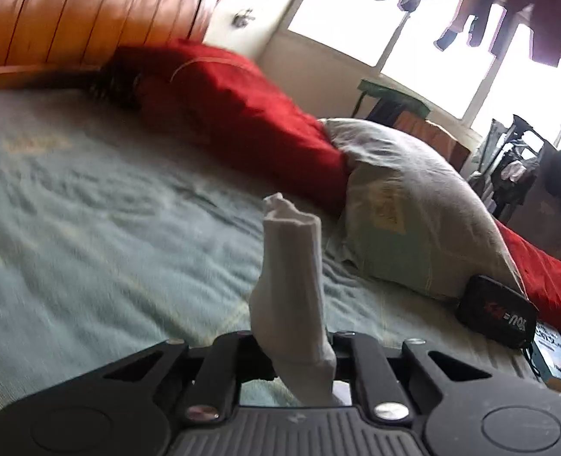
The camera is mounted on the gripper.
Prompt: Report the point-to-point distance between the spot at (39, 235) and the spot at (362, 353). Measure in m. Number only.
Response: 0.276

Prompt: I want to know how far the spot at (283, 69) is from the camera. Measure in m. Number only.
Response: 2.200

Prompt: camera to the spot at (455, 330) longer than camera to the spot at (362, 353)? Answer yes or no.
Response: yes

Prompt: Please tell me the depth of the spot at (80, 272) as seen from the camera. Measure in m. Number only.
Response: 0.219

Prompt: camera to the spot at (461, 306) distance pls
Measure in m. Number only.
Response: 0.474

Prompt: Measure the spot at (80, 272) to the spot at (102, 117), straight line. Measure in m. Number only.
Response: 0.501

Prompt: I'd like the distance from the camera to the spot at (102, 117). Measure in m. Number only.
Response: 0.580

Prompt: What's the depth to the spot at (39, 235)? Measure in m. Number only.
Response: 0.225

